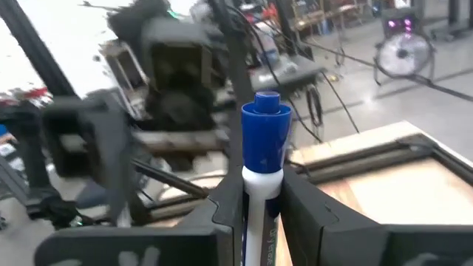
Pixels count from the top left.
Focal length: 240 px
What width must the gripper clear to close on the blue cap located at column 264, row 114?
Around 1.6 centimeters across.
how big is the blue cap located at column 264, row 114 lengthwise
Somewhere around 2.9 centimeters.
